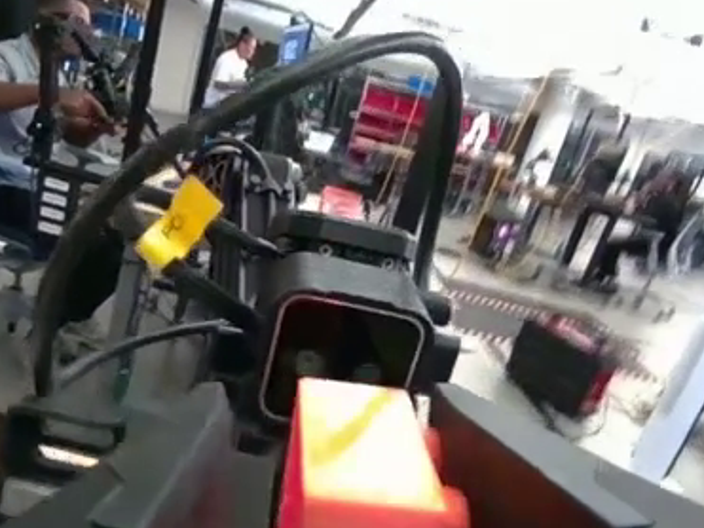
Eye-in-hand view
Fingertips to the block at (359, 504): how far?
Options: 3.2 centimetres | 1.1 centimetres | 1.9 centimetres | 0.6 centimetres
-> 3.2 centimetres
